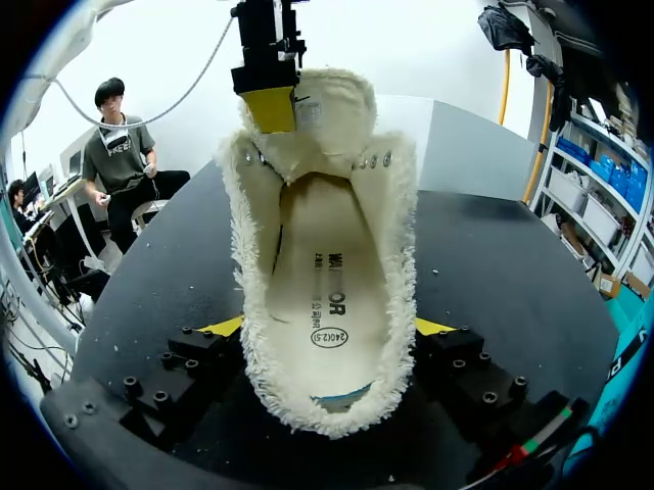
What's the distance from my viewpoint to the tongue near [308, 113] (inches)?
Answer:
Estimated at 4.8in.
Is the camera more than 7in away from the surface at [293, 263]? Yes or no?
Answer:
No
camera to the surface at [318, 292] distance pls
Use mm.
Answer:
Estimated at 118mm.
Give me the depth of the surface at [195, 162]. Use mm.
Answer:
1355mm or so.
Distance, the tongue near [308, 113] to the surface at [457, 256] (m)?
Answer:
About 0.179m, straight-line.
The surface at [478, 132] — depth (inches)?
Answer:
Approximately 9.5in.
